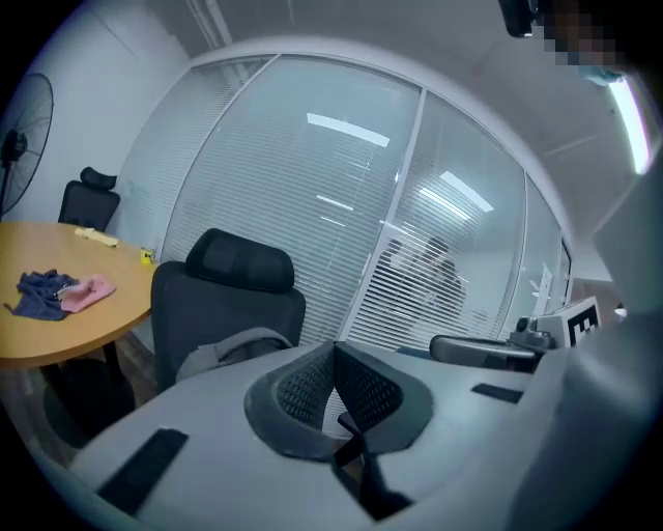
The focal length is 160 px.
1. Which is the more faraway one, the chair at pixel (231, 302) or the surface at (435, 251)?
the surface at (435, 251)
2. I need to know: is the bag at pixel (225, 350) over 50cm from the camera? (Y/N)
N
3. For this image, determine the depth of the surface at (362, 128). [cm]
65.2cm
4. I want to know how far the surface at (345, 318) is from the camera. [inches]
26.8in
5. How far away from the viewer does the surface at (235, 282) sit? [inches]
18.4in
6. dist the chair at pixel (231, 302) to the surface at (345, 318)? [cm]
46.7cm
